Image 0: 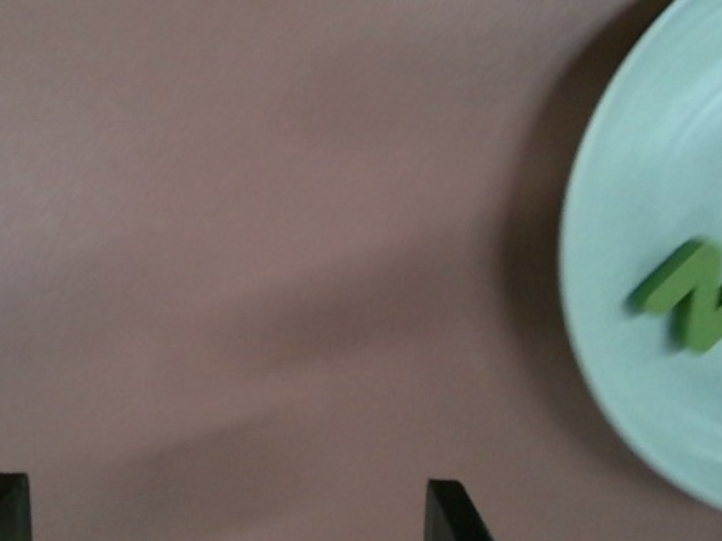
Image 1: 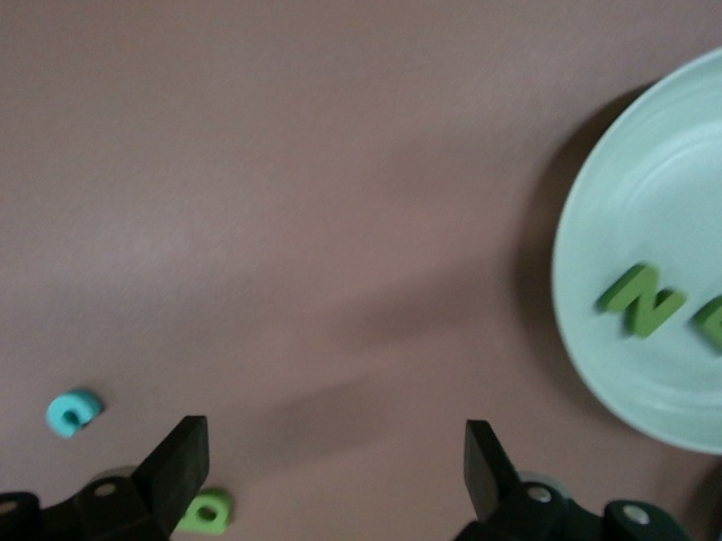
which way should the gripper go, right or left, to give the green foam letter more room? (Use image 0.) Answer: left
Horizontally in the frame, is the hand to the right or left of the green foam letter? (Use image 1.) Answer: left
